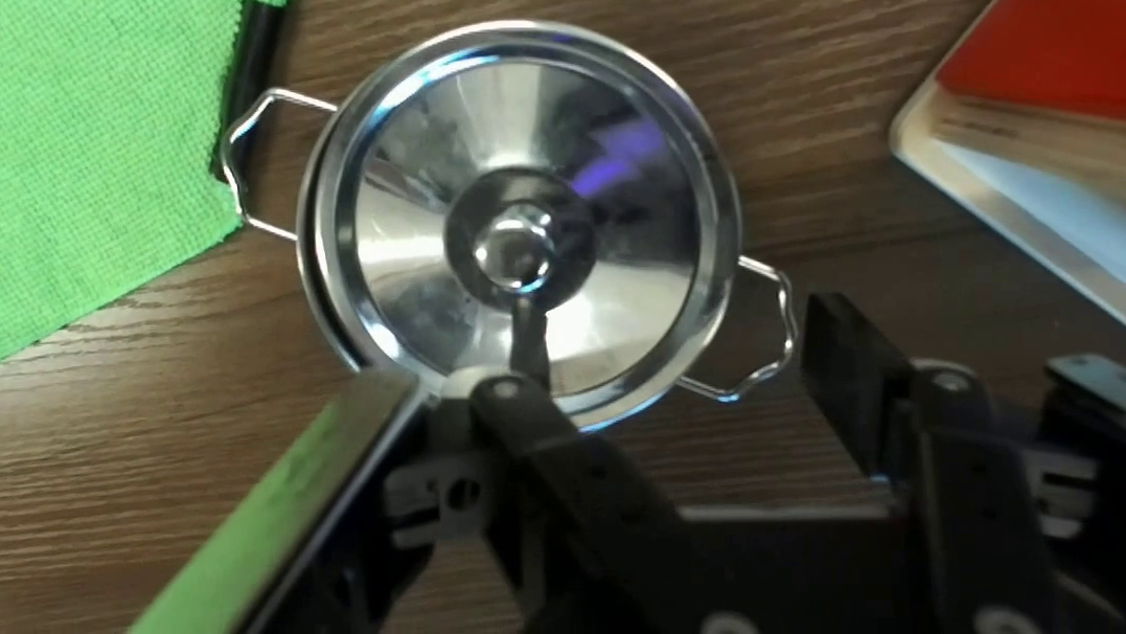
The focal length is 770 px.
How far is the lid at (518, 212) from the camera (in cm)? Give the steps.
Physical size ≈ 10.8 cm
Endpoints: (312, 163), (734, 264)
Apparent size = √((734 − 312)² + (264 − 163)²) = 434 px
Distance = focal length × physical size ÷ apparent size = 770 × 10.8 ÷ 434 = 19.2 cm
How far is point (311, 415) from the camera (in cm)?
24.6
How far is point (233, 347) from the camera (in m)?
0.24
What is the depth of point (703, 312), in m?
0.20
